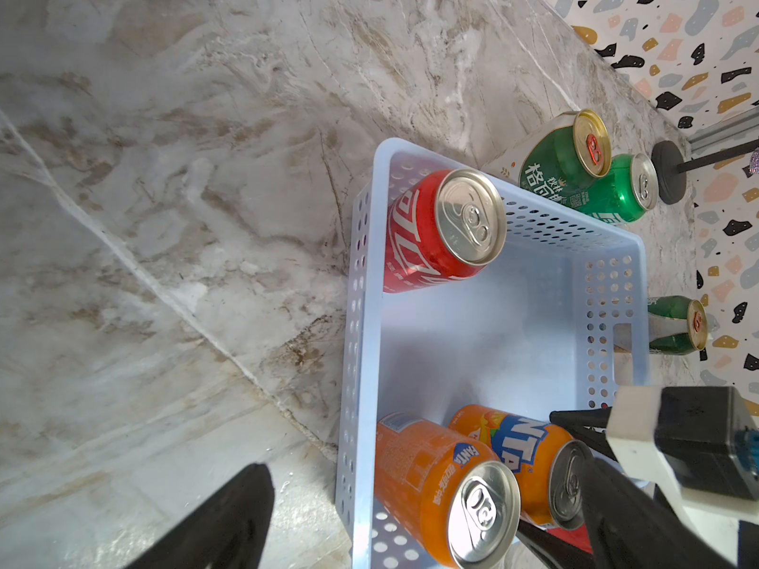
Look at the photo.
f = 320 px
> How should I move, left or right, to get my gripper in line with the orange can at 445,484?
Hmm, right.
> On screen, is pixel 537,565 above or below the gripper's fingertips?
Pixel 537,565 appears below the gripper's fingertips in the camera image.
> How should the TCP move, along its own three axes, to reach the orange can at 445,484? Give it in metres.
In the end effector's own frame, reaching the orange can at 445,484 takes a move of 0.011 m to the right, 0.076 m down and 0.050 m forward.
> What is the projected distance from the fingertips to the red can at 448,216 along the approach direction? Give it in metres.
Around 0.117 m forward.
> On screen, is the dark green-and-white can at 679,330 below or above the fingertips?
In the image, the dark green-and-white can at 679,330 is above the fingertips.
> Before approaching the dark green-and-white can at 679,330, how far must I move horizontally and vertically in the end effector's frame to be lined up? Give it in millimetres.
Shift 277 mm to the right and 100 mm down.
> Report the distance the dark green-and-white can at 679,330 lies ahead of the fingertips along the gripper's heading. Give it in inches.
Around 9.1 in to go.
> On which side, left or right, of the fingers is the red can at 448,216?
Right, as far as I can tell.
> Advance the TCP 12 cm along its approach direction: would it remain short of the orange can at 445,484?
no
